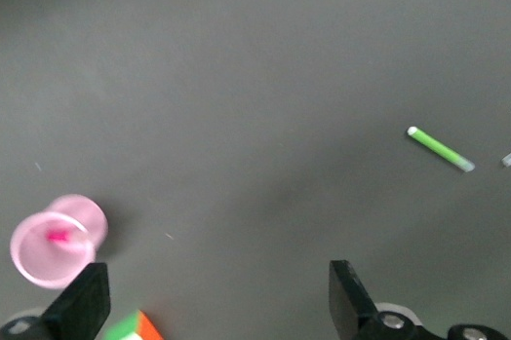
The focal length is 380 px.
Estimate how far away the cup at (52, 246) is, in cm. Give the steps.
Real size ~ 12.3 cm
Edges: (22, 274), (97, 205)
Apparent size = sqrt((97 - 22)**2 + (274 - 205)**2) = 102 px
Distance from the camera = focal length * real size / apparent size = 380 * 12.3 / 102 = 45.8 cm
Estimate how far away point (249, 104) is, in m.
0.560
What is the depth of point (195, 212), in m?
0.566
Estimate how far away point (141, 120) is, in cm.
53.8
